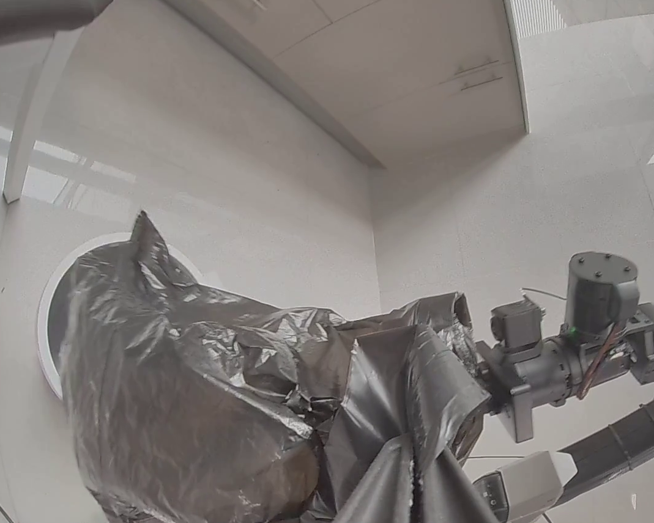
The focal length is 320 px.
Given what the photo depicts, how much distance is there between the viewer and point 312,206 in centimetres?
113.2

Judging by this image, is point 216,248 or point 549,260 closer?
point 216,248

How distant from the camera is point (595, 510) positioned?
2.181 ft

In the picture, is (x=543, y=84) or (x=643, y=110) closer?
(x=643, y=110)

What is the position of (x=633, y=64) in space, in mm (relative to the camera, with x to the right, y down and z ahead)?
(1285, -938, 844)

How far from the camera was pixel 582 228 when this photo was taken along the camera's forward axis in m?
0.913

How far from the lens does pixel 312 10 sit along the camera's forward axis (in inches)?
28.38

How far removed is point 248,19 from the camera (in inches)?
29.42

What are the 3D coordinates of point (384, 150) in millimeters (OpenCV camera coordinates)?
(238, -492, 1346)

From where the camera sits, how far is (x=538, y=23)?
1.100 meters

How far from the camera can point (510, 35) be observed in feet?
2.281

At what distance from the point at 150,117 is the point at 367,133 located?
0.817 meters

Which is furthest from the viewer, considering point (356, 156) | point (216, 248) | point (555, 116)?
point (356, 156)

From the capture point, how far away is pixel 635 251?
77.2 centimetres

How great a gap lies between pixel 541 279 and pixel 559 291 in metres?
0.084

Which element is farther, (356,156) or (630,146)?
(356,156)

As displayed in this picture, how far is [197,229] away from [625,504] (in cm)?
162.8

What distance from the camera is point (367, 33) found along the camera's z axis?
78.3 centimetres

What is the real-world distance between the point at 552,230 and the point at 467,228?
1.135ft

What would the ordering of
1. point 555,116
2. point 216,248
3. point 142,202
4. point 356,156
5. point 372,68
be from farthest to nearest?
point 356,156 > point 555,116 > point 372,68 > point 216,248 > point 142,202

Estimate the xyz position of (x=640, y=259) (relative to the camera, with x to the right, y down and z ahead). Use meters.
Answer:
(1.065, -0.020, 0.747)

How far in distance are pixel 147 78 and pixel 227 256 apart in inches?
18.54

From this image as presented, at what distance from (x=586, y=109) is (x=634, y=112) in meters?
0.213
